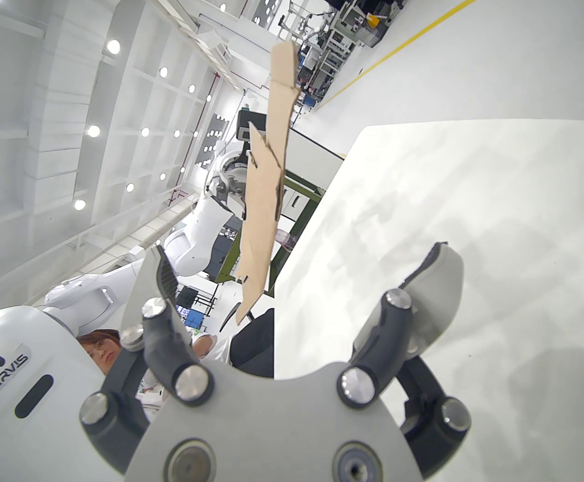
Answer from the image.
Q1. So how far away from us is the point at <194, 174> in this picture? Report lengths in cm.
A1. About 640.8 cm.

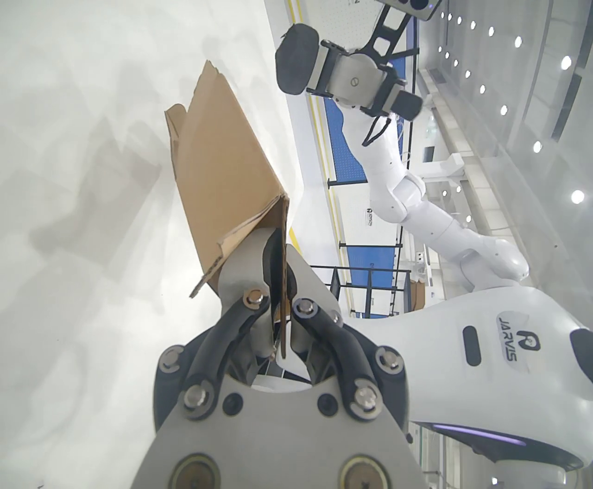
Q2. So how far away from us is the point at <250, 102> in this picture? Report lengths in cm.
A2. About 43.2 cm.

